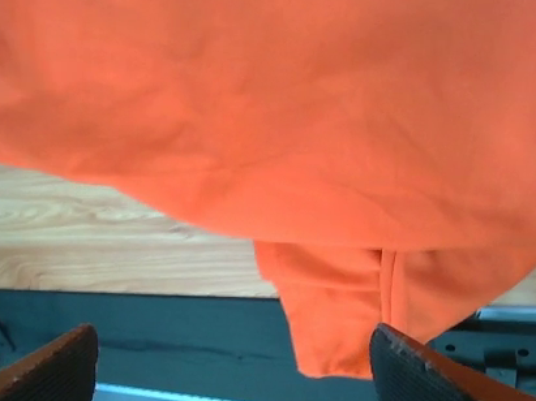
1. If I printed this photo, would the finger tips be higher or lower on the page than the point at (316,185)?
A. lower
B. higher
A.
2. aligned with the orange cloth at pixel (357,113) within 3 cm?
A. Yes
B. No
B.
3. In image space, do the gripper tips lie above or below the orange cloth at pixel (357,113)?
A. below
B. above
A.
